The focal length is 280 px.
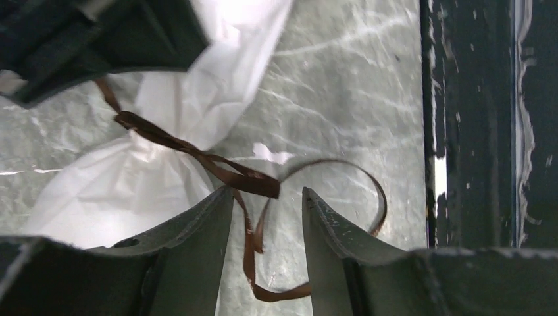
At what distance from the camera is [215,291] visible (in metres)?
0.106

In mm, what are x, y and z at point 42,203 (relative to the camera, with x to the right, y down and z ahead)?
(-147, 27, 174)

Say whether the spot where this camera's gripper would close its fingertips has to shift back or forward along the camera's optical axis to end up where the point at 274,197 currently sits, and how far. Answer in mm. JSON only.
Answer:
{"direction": "forward", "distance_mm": 79}

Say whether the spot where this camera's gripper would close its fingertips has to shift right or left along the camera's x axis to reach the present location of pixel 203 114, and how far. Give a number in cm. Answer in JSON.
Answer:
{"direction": "left", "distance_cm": 4.6}

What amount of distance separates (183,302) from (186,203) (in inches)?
4.59

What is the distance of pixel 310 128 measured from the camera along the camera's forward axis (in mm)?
223

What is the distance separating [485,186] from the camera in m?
0.221

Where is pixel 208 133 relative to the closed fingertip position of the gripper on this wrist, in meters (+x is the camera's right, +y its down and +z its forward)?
(-0.043, -0.036, 0.052)

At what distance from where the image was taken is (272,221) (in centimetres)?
22.9

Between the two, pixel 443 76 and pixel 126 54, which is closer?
pixel 126 54

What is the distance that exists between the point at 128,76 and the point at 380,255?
0.756ft

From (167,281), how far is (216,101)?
15.7 cm

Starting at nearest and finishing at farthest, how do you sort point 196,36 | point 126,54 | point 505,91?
point 126,54 < point 196,36 < point 505,91

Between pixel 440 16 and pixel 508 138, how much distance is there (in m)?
0.108

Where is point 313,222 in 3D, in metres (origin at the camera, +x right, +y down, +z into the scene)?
(0.012, 0.021, 0.096)

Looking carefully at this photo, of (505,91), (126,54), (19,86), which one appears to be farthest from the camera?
(505,91)

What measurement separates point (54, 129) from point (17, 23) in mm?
152

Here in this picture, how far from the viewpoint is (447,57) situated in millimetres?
216

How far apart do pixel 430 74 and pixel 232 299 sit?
0.789 feet

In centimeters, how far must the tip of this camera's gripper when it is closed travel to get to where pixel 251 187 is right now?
8.0

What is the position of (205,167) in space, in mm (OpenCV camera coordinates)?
(-52, 6, 205)

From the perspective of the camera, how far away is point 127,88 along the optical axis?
22.6cm

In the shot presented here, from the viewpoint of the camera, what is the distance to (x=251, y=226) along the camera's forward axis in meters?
0.230

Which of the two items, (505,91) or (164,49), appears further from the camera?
(505,91)

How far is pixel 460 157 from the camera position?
0.221 metres

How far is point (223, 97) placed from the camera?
0.659 ft

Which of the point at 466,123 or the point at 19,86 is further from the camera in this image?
the point at 466,123
